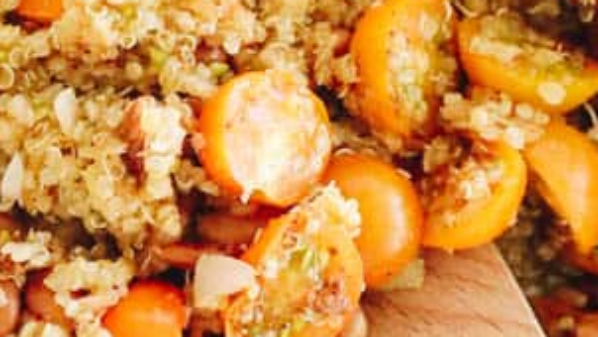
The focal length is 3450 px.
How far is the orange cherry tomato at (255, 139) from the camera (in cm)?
59.3
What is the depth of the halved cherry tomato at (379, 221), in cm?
60.0
